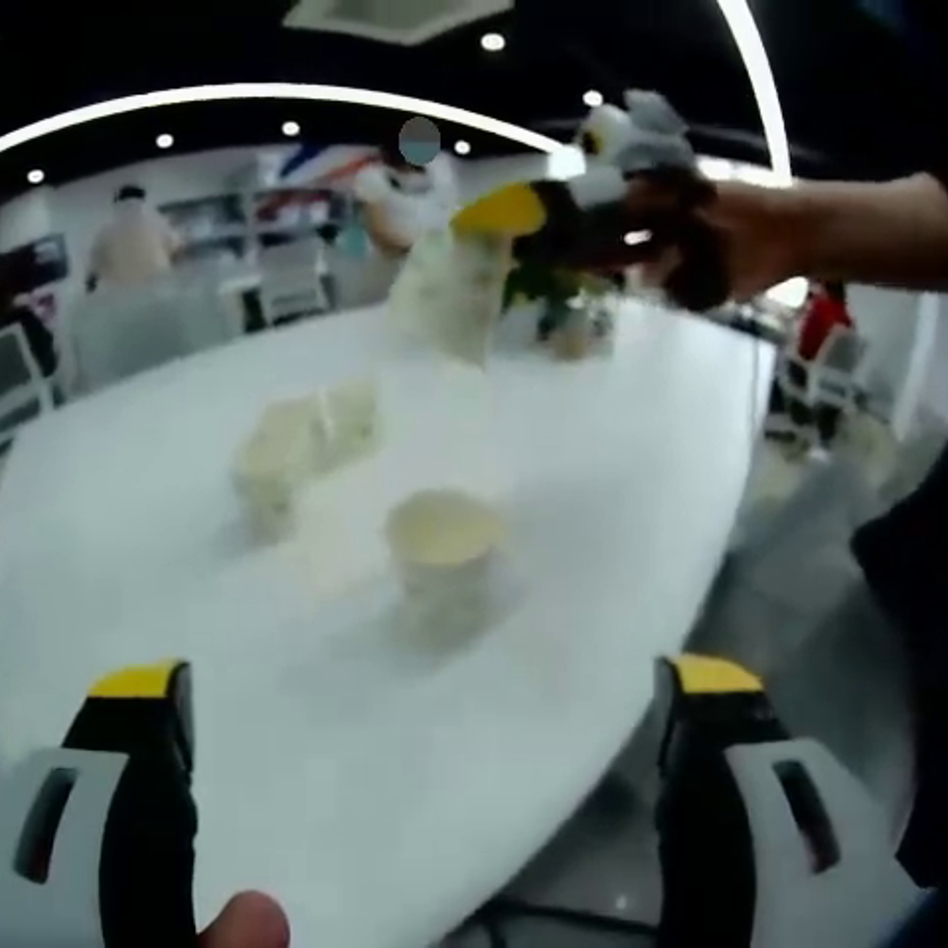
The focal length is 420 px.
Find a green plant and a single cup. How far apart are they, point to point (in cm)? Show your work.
Green plant: pixel (555, 307), depth: about 81.3 cm
Single cup: pixel (445, 552), depth: about 24.4 cm
Difference in the image plane: about 51.1 cm
Depth difference = 81.3 - 24.4 = 56.9 cm
Total distance = sqrt(difference in the image plane^2 + depth difference^2) = sqrt(51.1^2 + 56.9^2) = 76.5 cm
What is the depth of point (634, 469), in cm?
47.5
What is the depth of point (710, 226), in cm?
16.7
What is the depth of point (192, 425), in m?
0.614
